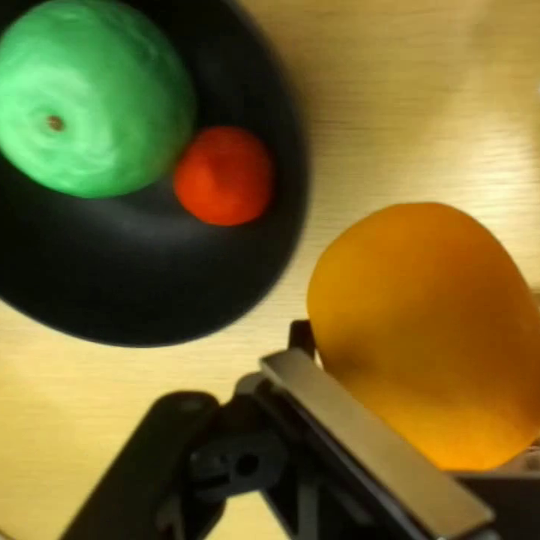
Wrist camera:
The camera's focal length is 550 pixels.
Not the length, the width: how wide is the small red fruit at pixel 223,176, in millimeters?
The small red fruit at pixel 223,176: about 42 millimeters.

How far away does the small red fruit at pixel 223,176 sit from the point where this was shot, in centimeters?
22.9 centimeters.

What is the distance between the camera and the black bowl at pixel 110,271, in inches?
Around 11.2 inches.

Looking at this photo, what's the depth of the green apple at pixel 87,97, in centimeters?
Roughly 19.7 centimeters from the viewpoint.

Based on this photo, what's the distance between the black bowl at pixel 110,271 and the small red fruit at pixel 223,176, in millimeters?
Best guess: 98 millimeters.

